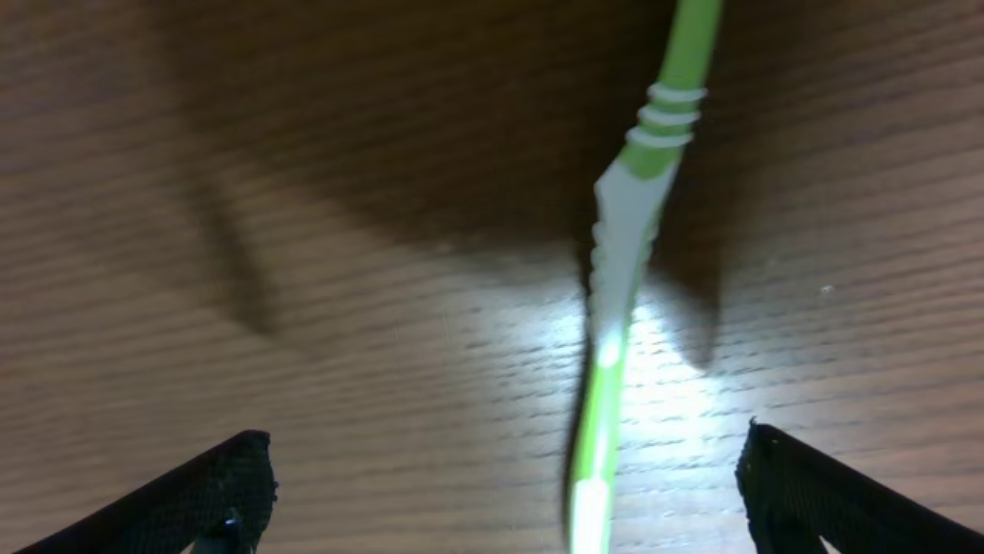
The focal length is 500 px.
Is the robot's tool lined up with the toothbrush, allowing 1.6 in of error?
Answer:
No
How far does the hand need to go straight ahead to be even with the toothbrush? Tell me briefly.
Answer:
The toothbrush: 0.4 in.
